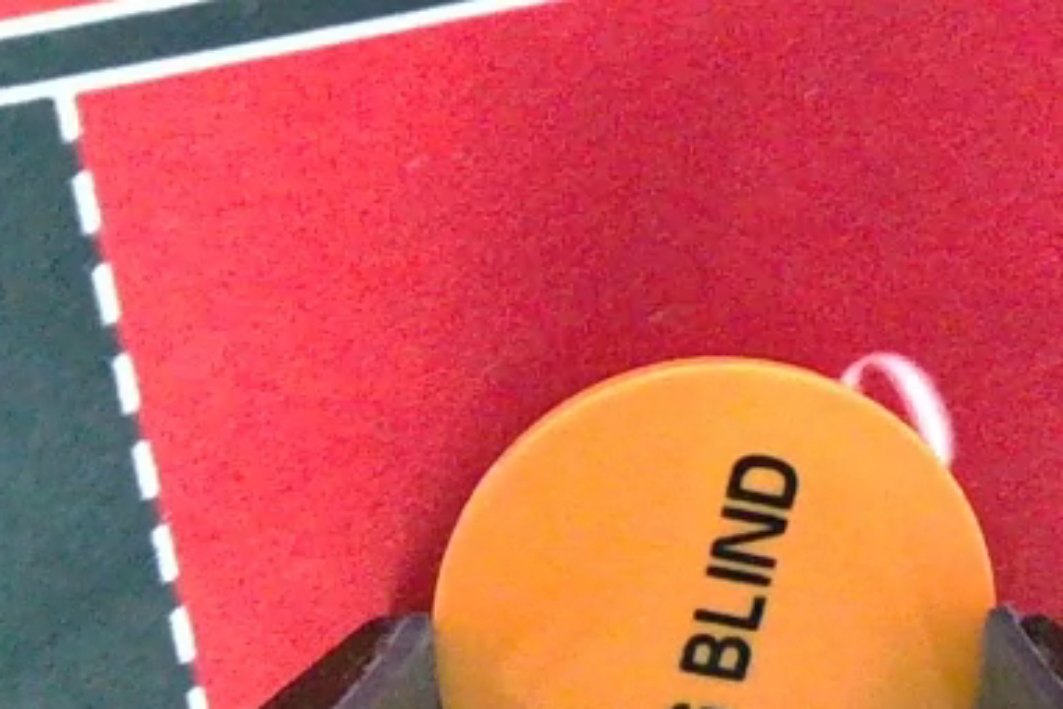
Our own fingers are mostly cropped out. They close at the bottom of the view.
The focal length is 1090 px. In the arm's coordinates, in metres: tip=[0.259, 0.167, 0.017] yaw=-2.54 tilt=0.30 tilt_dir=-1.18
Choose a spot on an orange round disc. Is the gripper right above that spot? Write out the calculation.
Orange round disc: pixel (716, 618)
Where the gripper would land: (708, 680)
Offset right in the image ≈ 0.000 m
Offset up in the image ≈ 0.009 m
Image right, in the arm's axes = (cos(yaw), sin(yaw)) = (cos(-2.54), sin(-2.54)) = (-0.824, -0.566)
Image up, in the arm's axes = (-sin(yaw), cos(yaw)) = (0.566, -0.824)
Move = offset right · image right + offset up · image up = 0.000 · (-0.824, -0.566) + 0.009 · (0.566, -0.824) = (0.005, -0.007) m
Goal = tip + move = (0.259, 0.167) + (0.005, -0.007) = (0.264, 0.160) m
Length of the move = √(0.005² + (-0.007)²) = 0.009 m
Lined up (within 0.02 m)? 0.009 < 0.02, so yes
